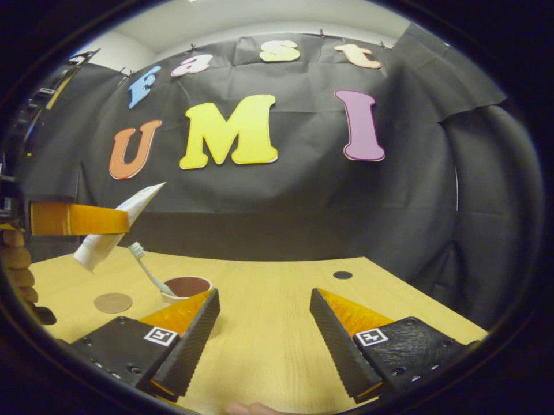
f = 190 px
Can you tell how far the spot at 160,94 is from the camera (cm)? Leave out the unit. 61.3
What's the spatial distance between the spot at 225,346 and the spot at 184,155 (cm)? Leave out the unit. 65.5
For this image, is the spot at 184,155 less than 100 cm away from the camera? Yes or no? Yes.
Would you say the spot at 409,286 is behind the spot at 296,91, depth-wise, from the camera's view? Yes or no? No.
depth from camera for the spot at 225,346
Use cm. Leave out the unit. 18.4
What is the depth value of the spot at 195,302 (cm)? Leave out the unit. 10.7
